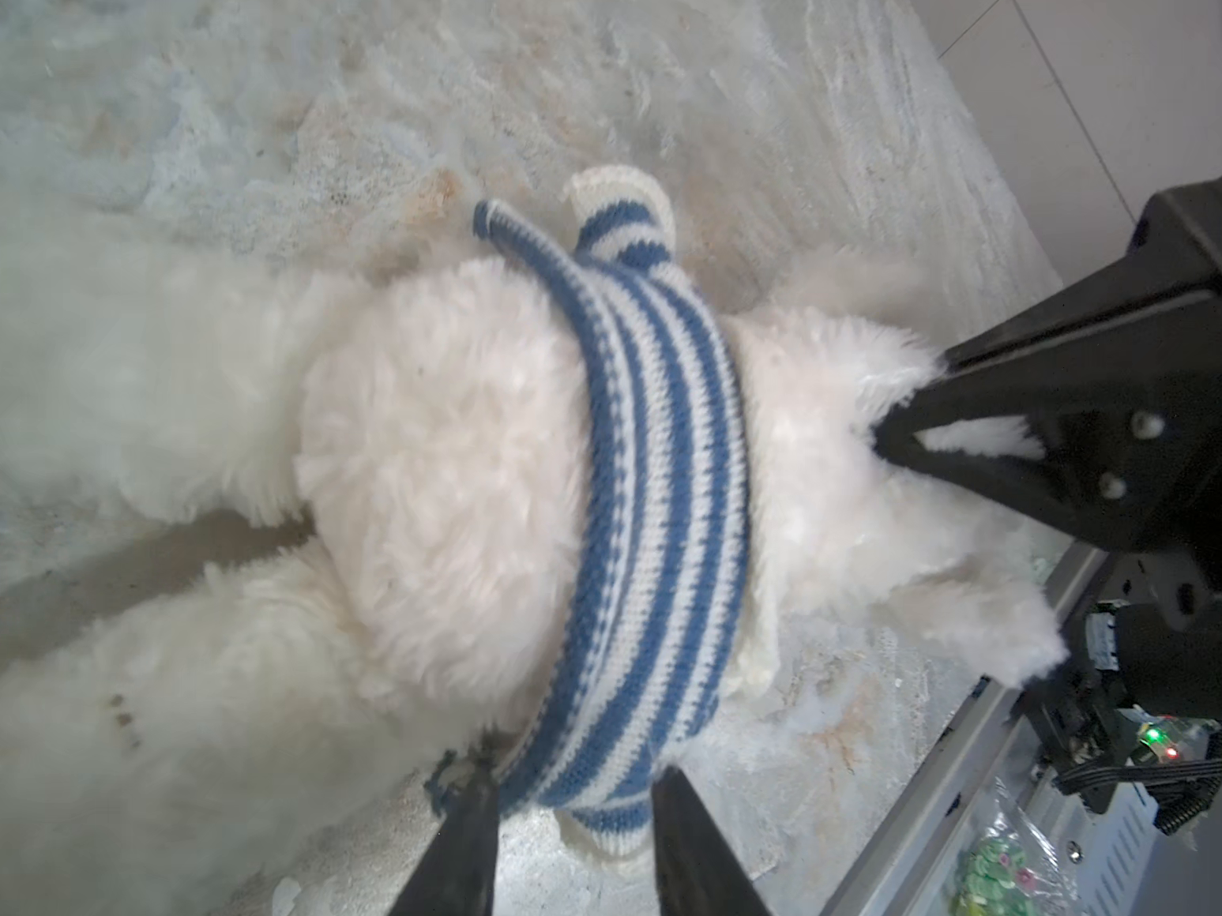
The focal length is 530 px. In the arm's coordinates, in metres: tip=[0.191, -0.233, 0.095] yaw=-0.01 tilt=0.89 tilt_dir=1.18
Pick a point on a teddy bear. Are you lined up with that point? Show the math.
Teddy bear: at (441, 482)
Going straight down, the gripper lands at: (536, 786)
Offset right in the image ~ -0.028 m
Offset up in the image ~ 0.052 m
Image right, in the arm's axes = (cos(yaw), sin(yaw)) = (cos(-0.01), sin(-0.01)) = (1.000, -0.010)
Image up, in the arm's axes = (-sin(yaw), cos(yaw)) = (0.010, 1.000)
Move = offset right * image right + offset up * image up = -0.028 * (1.000, -0.010) + 0.052 * (0.010, 1.000) = (-0.027, 0.052) m
Target = tip + move = (0.191, -0.233) + (-0.027, 0.052) = (0.164, -0.181) m
Length of the move = sqrt((-0.027)**2 + 0.052**2) = 0.059 m
Lined up (within 0.02 m)? 0.059 >= 0.02, so no
